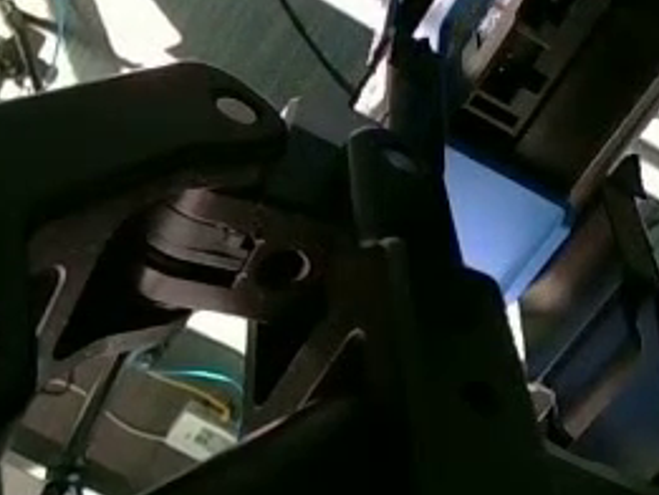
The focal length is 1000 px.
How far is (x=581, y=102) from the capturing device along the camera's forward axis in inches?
5.30

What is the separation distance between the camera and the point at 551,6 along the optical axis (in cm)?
13.1

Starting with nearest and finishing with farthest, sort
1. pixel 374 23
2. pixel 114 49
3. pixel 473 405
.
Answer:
pixel 473 405 → pixel 374 23 → pixel 114 49

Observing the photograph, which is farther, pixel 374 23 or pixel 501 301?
pixel 374 23

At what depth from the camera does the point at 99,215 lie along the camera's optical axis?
0.093 m

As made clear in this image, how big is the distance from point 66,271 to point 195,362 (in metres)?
1.492

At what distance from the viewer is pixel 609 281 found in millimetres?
129

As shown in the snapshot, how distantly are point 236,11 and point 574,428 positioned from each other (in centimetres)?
126.4

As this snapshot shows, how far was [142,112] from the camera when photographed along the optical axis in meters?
0.103

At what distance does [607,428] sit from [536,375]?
2.0 cm

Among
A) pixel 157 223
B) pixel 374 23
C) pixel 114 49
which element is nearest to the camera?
pixel 157 223

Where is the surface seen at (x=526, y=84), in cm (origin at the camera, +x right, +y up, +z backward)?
(2.7, 2.2, -13.5)

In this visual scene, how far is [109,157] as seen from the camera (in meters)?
0.095

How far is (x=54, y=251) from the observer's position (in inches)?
3.55

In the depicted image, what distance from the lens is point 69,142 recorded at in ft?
0.310

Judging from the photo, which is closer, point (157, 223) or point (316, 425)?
point (316, 425)

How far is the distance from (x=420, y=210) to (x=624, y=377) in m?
0.033

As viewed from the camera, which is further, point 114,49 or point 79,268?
point 114,49

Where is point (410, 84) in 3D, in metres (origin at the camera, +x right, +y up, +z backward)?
(0.011, 0.023, -0.137)

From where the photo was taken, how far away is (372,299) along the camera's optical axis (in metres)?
0.096

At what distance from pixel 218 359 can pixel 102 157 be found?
148.0 centimetres

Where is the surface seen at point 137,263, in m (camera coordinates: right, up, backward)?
(-0.020, -0.002, -0.108)
